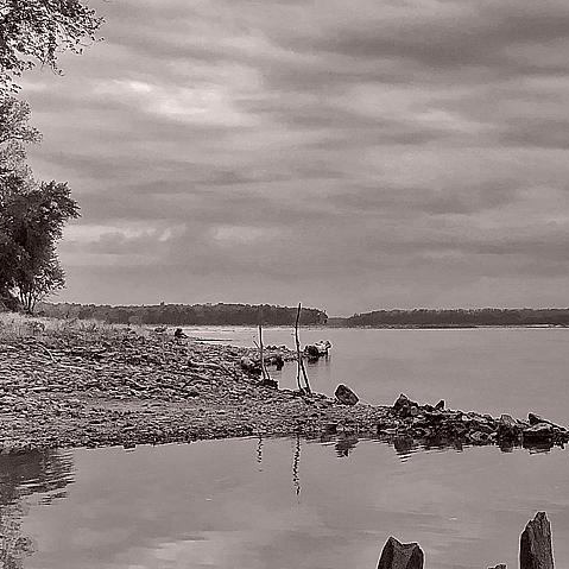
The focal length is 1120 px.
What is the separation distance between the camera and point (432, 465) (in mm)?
26425

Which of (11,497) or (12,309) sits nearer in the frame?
(11,497)

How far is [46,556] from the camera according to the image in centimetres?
1473

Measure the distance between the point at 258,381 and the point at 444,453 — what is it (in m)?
11.9

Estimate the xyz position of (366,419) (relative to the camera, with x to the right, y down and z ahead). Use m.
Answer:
(2.39, 3.93, 32.45)

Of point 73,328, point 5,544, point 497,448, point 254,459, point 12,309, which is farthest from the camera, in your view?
point 12,309

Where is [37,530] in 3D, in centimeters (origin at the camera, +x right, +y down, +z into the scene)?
(-340, 342, 1608)

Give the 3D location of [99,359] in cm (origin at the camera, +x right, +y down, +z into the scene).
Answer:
(-584, 238, 3647)

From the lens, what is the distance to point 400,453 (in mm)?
28091

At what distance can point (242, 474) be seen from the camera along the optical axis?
22555 millimetres

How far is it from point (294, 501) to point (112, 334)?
26.6 m

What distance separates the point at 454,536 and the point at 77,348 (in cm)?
2142

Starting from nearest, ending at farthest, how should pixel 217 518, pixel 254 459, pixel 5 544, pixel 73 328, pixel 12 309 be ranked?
1. pixel 5 544
2. pixel 217 518
3. pixel 254 459
4. pixel 73 328
5. pixel 12 309

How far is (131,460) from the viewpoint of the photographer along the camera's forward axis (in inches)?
902

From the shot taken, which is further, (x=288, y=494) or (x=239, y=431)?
(x=239, y=431)

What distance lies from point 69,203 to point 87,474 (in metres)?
51.1

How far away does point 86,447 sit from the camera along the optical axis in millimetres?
24097

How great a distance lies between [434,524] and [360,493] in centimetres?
304

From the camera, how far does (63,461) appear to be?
72.5 ft

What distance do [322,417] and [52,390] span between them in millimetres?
7420

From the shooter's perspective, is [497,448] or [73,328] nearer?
[497,448]

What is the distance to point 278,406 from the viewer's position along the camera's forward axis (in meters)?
33.0

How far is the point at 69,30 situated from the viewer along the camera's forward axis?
42680mm
